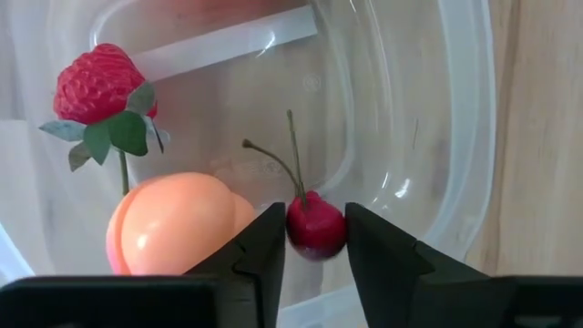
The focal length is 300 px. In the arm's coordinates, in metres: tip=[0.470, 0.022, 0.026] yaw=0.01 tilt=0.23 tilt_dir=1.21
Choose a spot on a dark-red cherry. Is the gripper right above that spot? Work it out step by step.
Dark-red cherry: pixel (317, 239)
Spot straight below the gripper: (321, 218)
Offset right in the image: about -0.004 m
Offset up in the image: about -0.002 m
Image right, in the arm's axes = (cos(yaw), sin(yaw)) = (cos(0.01), sin(0.01)) = (1.000, 0.010)
Image up, in the arm's axes = (-sin(yaw), cos(yaw)) = (-0.010, 1.000)
Move = offset right * image right + offset up * image up = -0.004 * (1.000, 0.010) + (-0.002) * (-0.010, 1.000) = (-0.004, -0.002) m
Target = tip + move = (0.470, 0.022) + (-0.004, -0.002) = (0.466, 0.020) m
Length of the move = sqrt((-0.004)^2 + (-0.002)^2) = 0.004 m
Lined up (within 0.02 m)? 0.004 < 0.02, so yes
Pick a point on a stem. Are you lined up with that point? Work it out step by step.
Stem: pixel (297, 160)
Spot straight below the gripper: (321, 218)
Offset right in the image: about -0.007 m
Offset up in the image: about 0.018 m
Image right, in the arm's axes = (cos(yaw), sin(yaw)) = (cos(0.01), sin(0.01)) = (1.000, 0.010)
Image up, in the arm's axes = (-sin(yaw), cos(yaw)) = (-0.010, 1.000)
Move = offset right * image right + offset up * image up = -0.007 * (1.000, 0.010) + 0.018 * (-0.010, 1.000) = (-0.007, 0.018) m
Target = tip + move = (0.470, 0.022) + (-0.007, 0.018) = (0.463, 0.040) m
Length of the move = sqrt((-0.007)^2 + 0.018^2) = 0.019 m
Lined up (within 0.02 m)? 0.019 < 0.02, so yes
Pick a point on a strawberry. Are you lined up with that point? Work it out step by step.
Strawberry: pixel (100, 82)
Spot straight below the gripper: (321, 218)
Offset right in the image: about -0.073 m
Offset up in the image: about 0.048 m
Image right, in the arm's axes = (cos(yaw), sin(yaw)) = (cos(0.01), sin(0.01)) = (1.000, 0.010)
Image up, in the arm's axes = (-sin(yaw), cos(yaw)) = (-0.010, 1.000)
Move = offset right * image right + offset up * image up = -0.073 * (1.000, 0.010) + 0.048 * (-0.010, 1.000) = (-0.073, 0.047) m
Target = tip + move = (0.470, 0.022) + (-0.073, 0.047) = (0.397, 0.069) m
Length of the move = sqrt((-0.073)^2 + 0.047^2) = 0.087 m
Lined up (within 0.02 m)? 0.087 >= 0.02, so no
